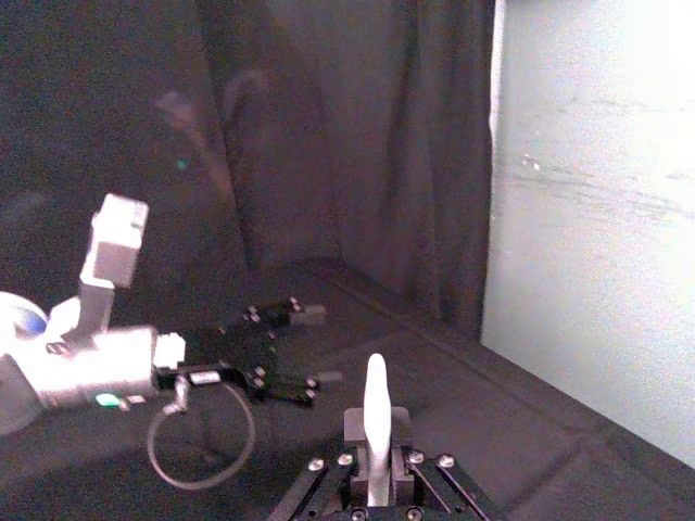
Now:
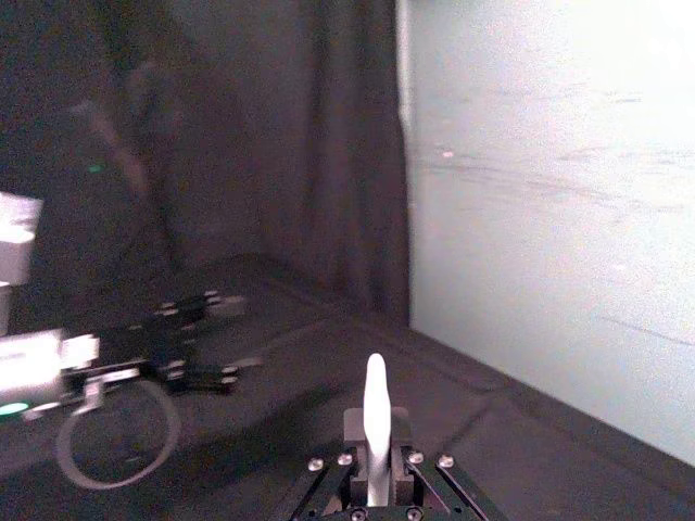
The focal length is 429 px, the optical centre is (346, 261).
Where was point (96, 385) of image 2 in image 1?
[182, 387]
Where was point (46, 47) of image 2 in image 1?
[152, 51]
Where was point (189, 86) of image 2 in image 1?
[277, 89]
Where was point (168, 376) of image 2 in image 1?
[251, 383]
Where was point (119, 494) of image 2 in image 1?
[199, 495]
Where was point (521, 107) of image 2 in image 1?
[629, 120]
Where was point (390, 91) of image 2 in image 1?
[479, 98]
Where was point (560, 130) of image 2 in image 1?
[675, 147]
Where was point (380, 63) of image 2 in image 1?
[471, 69]
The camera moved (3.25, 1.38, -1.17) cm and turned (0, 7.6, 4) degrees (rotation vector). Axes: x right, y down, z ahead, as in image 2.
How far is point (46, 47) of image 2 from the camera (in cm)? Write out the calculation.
Match in image 1: (152, 51)
Lens distortion: small
Without the rotation = (152, 51) rotated by (0, -7.6, -4) degrees = (63, 52)
Disparity in x = 63 − 46 = 17 px
Pixels from centre = 63 − 346 = -283 px
Depth = (focal length × move right − pixels from centre × move ahead) / disparity = (429 × 3.25 − (-283) × (-1.17)) / 17 = (1394.25 − 331.11) / 17 = 1063.14 / 17 = 62.5 cm
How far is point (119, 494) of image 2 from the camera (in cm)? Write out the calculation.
Match in image 1: (199, 495)
Lens distortion: small
Without the rotation = (199, 495) rotated by (0, -7.6, -4) degrees = (150, 520)
Disparity in x = 150 − 119 = 31 px
Pixels from centre = 150 − 346 = -196 px
Depth = (focal length × move right − pixels from centre × move ahead) / disparity = (429 × 3.25 − (-196) × (-1.17)) / 31 = (1394.25 − 229.32) / 31 = 1164.93 / 31 = 37.6 cm
